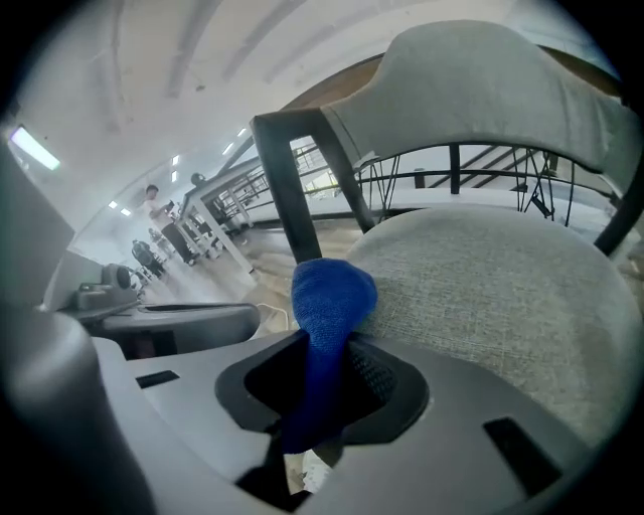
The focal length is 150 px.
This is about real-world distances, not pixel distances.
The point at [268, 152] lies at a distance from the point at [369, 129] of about 0.180 metres.
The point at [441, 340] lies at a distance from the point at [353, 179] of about 0.238 metres.
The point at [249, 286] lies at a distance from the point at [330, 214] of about 0.899 metres.
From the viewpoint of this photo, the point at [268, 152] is 0.128 metres away.
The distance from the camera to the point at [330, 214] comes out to 1.320 metres.
